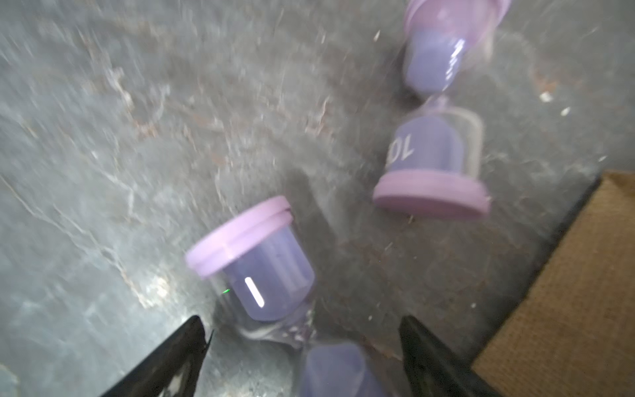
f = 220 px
(1) How much further along its pointing direction must the tool tip go to reach the level of the canvas bag near (566,292)? Tell me briefly.
Solution: I'd say 1.4 cm.
(2) Before grasping the canvas bag near (566,292), what lateral and vertical alignment move is needed? Tell me briefly.
Solution: Approximately 12.1 cm to the right and 0.5 cm up.
